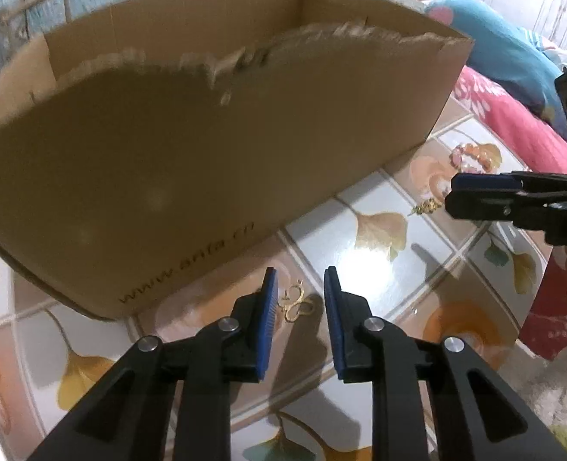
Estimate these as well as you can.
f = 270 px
1. Guess how far the cardboard box @ (213, 142) is from the lens.
[A] 70 mm [B] 42 mm [C] 26 mm
[A]
2. Ranking pixel (336, 107) and the gold earring @ (295, 302) by distance from the camera, which comes out farther?
[A] the gold earring @ (295, 302) [B] pixel (336, 107)
[A]
3. Depth ordering question: pixel (359, 273) in front of pixel (414, 154) relative to the camera?
[A] Yes [B] No
[A]
4. Depth difference? pixel (515, 184) vs. pixel (301, 374).
[A] 16 mm [B] 27 mm [C] 10 mm [D] 6 mm
[B]
5. Does pixel (178, 181) fall at a range of less than 47 mm from the camera?
[A] Yes [B] No
[B]
